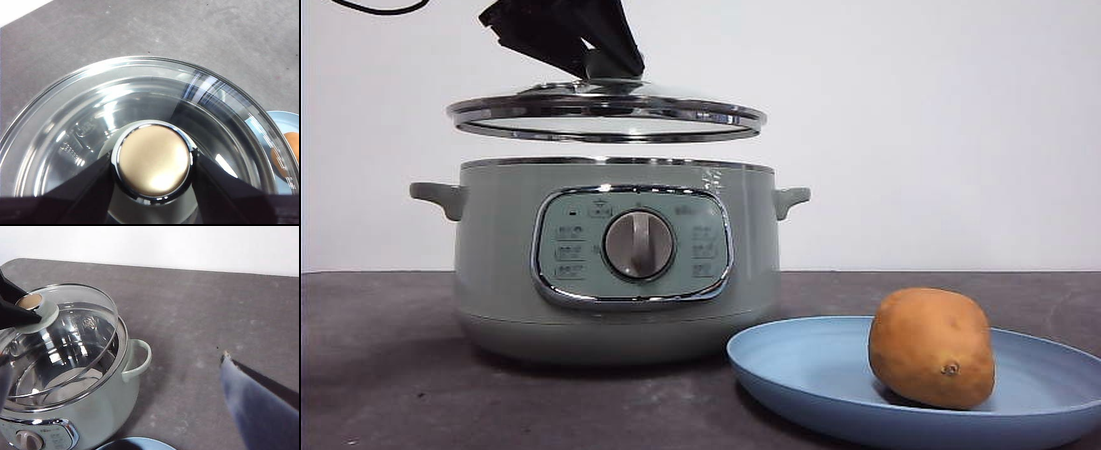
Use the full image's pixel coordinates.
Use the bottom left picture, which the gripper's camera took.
(1) Which way, up or down in the wrist camera picture, should the jaws move so they point straight at the steamer @ <99, 406>?
Solution: down
(2) How far are the pincers' tips from the lid @ <73, 339> in meters? No need to be exact. Digits only.
Solution: 0.44
(3) Along the gripper's pointing direction, would the steamer @ <99, 406> lie beyond a 0.4 m advance? (Y/N)
Solution: N
(4) Compared with the jaws, is the steamer @ <99, 406> on the left or the right?
Solution: left
